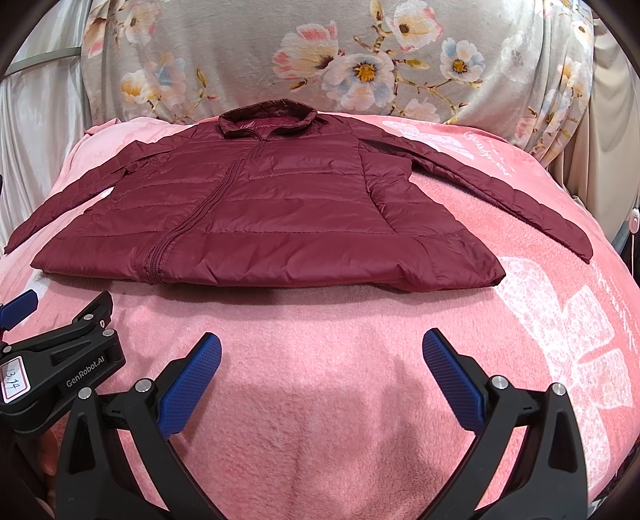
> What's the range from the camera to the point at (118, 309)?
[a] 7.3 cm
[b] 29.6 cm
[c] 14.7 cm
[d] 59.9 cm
c
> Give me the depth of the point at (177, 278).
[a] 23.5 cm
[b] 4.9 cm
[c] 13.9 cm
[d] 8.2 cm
c
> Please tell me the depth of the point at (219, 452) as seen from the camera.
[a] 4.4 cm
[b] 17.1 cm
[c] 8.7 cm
c
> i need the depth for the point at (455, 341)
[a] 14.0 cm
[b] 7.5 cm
a
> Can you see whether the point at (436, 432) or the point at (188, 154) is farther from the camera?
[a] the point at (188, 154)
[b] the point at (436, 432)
a
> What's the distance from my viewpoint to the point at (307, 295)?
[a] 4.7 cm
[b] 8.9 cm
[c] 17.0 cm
c
